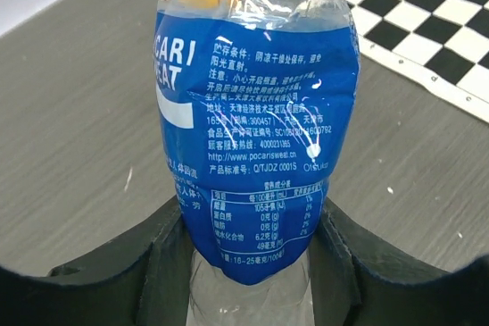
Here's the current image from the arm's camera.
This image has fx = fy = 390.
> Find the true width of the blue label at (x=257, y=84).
The real-world width of the blue label at (x=257, y=84) is close to 1.9in.
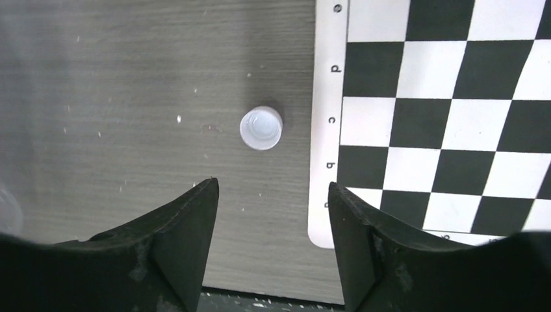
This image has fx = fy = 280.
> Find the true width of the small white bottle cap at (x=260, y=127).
The real-world width of the small white bottle cap at (x=260, y=127) is close to 1.3in.
